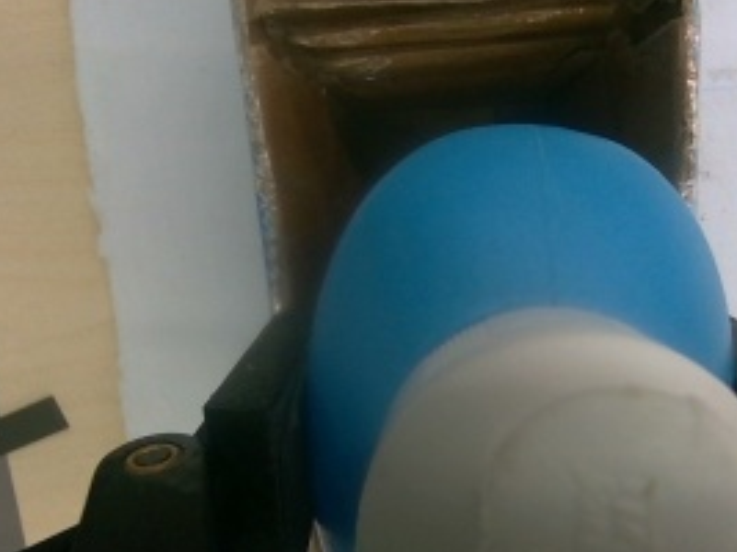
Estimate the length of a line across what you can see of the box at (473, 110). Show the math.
Real size ≈ 10.3 cm
Endpoints: (251, 140), (691, 82)
Size in pixels = √((691 − 251)² + (140 − 82)²) = 444 px
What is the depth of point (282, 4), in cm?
14.6
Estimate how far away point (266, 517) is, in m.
0.073
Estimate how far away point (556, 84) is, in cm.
23.6
